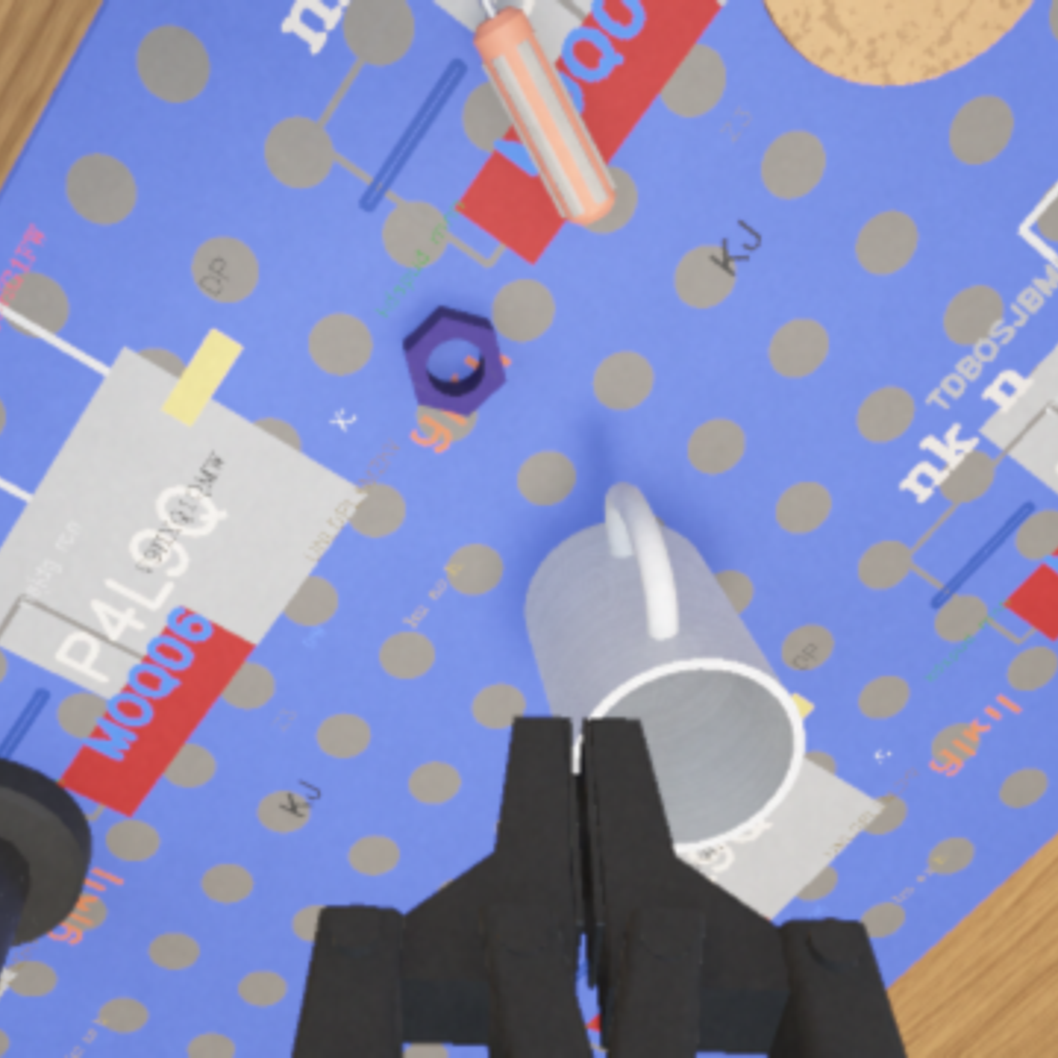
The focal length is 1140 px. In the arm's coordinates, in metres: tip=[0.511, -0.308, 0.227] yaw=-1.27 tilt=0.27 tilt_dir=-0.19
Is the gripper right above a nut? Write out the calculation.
Nut: at (468, 386)
Spot straight below the gripper: (417, 239)
Offset right in the picture ≈ 0.017 m
Offset up in the picture ≈ -0.049 m
Picture right, in the arm's axes = (cos(yaw), sin(yaw)) = (cos(-1.27), sin(-1.27)) = (0.296, -0.955)
Picture up, in the arm's axes = (-sin(yaw), cos(yaw)) = (0.955, 0.296)
Move = offset right * picture right + offset up * picture up = 0.017 * (0.296, -0.955) + (-0.049) * (0.955, 0.296) = (-0.042, -0.031) m
Goal = tip + move = (0.511, -0.308) + (-0.042, -0.031) = (0.469, -0.339) m
Distance to move = sqrt((-0.042)^2 + (-0.031)^2) = 0.052 m
Lined up (within 0.02 m)? 0.052 >= 0.02, so no
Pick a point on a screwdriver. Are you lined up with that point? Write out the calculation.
Screwdriver: at (542, 113)
Spot straight below the gripper: (417, 239)
Offset right in the picture ≈ 0.038 m
Offset up in the picture ≈ 0.043 m
Picture right, in the arm's axes = (cos(yaw), sin(yaw)) = (cos(-1.27), sin(-1.27)) = (0.296, -0.955)
Picture up, in the arm's axes = (-sin(yaw), cos(yaw)) = (0.955, 0.296)
Move = offset right * picture right + offset up * picture up = 0.038 * (0.296, -0.955) + 0.043 * (0.955, 0.296) = (0.052, -0.024) m
Goal = tip + move = (0.511, -0.308) + (0.052, -0.024) = (0.563, -0.332) m
Distance to move = sqrt(0.052^2 + (-0.024)^2) = 0.057 m
Lined up (within 0.02 m)? 0.057 >= 0.02, so no
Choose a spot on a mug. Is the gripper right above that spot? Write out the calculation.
Mug: at (689, 715)
Spot straight below the gripper: (417, 239)
Offset right in the picture ≈ 0.101 m
Offset up in the picture ≈ -0.175 m
Picture right, in the arm's axes = (cos(yaw), sin(yaw)) = (cos(-1.27), sin(-1.27)) = (0.296, -0.955)
Picture up, in the arm's axes = (-sin(yaw), cos(yaw)) = (0.955, 0.296)
Move = offset right * picture right + offset up * picture up = 0.101 * (0.296, -0.955) + (-0.175) * (0.955, 0.296) = (-0.137, -0.148) m
Goal = tip + move = (0.511, -0.308) + (-0.137, -0.148) = (0.374, -0.456) m
Distance to move = sqrt((-0.137)^2 + (-0.148)^2) = 0.202 m
Lined up (within 0.02 m)? 0.202 >= 0.02, so no
